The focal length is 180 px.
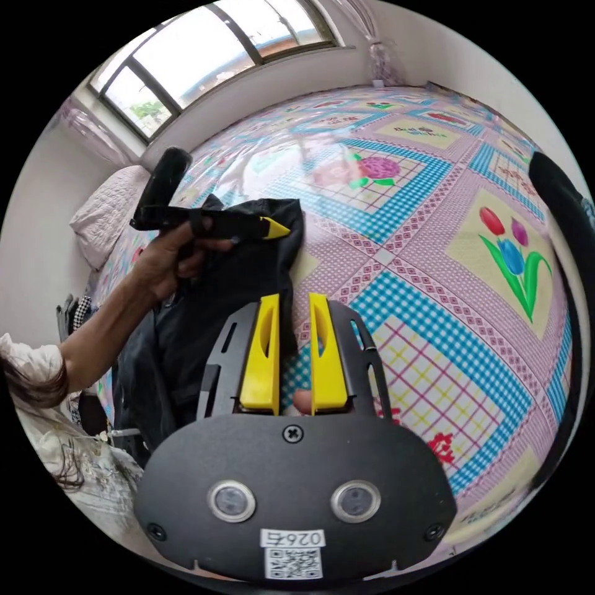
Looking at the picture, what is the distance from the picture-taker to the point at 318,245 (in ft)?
0.76

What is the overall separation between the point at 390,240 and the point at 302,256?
11.8cm

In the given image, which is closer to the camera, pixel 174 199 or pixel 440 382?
pixel 440 382

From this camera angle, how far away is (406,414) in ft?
0.43

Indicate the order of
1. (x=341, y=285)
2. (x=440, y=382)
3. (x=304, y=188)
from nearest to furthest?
(x=440, y=382)
(x=341, y=285)
(x=304, y=188)

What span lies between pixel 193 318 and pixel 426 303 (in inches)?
12.01

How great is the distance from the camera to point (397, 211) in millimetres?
207

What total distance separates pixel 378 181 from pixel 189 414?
1.540ft

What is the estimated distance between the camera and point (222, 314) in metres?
0.22

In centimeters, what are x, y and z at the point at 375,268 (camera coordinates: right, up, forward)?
(9.3, 4.2, 19.4)

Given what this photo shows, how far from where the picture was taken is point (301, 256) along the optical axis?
23.6 cm

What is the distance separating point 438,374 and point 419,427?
57 millimetres

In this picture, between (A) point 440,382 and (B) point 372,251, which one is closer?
(A) point 440,382

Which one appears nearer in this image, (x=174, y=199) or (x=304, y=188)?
(x=304, y=188)

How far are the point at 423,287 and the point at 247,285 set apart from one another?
0.21 metres

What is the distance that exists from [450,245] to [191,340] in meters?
0.37

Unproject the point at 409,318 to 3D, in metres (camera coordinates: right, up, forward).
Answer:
(0.118, -0.015, 0.162)

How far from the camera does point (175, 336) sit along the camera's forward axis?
0.24 meters

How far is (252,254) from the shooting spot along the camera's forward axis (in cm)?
23.5

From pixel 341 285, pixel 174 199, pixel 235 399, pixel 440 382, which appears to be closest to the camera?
pixel 235 399

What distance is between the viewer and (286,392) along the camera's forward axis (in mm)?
178

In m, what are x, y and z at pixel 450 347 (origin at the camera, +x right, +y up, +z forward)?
(0.156, -0.044, 0.136)

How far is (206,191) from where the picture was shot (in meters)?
0.47
